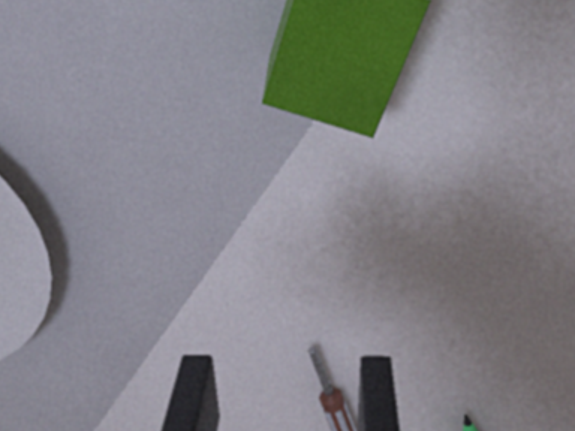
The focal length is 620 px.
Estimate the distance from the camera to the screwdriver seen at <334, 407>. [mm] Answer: about 353 millimetres
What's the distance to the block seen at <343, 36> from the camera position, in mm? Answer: about 201 millimetres
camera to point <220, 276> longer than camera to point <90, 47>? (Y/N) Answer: Y
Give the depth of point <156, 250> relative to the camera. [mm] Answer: about 316 millimetres
